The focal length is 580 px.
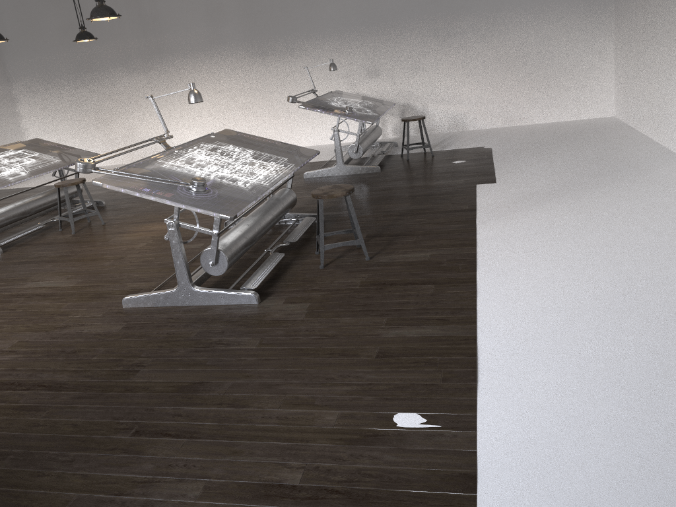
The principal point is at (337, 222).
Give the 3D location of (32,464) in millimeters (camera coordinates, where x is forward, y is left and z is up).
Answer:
(2409, 1261, -995)

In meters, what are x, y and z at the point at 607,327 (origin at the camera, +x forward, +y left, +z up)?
(2.86, -1.32, -0.51)

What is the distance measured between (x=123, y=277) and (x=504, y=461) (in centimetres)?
338

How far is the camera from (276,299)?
12.3 ft

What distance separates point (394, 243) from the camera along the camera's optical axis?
4484 mm

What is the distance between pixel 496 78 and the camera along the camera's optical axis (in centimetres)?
898

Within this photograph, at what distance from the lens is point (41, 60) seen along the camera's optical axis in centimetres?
1058

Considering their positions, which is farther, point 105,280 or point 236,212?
point 105,280

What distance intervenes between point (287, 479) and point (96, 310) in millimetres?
2368

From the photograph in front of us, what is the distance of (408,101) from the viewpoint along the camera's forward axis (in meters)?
9.38

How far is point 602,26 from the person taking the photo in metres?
8.45

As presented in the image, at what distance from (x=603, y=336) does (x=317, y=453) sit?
150cm

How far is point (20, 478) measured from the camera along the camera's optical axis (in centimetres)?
233

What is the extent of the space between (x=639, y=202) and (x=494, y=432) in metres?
3.19

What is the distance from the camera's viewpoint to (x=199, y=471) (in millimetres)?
2230

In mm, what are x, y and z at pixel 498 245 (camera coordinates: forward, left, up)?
(4149, -1136, -163)

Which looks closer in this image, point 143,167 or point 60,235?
point 143,167

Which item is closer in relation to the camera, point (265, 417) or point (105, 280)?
point (265, 417)

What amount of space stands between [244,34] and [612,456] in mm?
8908

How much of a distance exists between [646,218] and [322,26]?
6.42 metres

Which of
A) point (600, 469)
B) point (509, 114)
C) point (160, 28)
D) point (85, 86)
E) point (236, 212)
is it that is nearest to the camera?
point (600, 469)

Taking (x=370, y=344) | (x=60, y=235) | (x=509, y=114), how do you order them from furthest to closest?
(x=509, y=114) > (x=60, y=235) > (x=370, y=344)

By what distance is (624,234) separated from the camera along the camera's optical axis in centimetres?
403
